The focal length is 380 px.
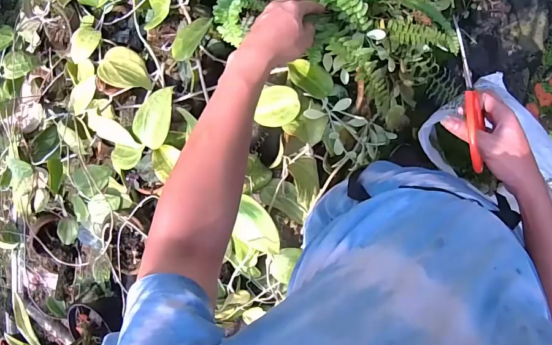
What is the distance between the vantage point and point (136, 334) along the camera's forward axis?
0.258m

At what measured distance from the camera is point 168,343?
0.811 ft

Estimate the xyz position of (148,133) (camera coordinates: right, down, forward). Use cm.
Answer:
(-23.5, -7.8, 67.4)

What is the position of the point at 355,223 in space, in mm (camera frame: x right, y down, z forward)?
(86, 54, 401)

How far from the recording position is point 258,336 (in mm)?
255

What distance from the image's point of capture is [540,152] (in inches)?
29.52

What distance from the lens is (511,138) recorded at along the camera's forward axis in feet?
1.258

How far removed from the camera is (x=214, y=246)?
0.362 meters

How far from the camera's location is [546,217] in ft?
1.158

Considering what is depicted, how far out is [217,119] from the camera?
1.290ft

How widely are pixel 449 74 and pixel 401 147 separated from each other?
1.032 feet

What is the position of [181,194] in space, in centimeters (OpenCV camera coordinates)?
(-9.3, 2.0, 36.4)

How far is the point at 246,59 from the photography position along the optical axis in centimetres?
41.8
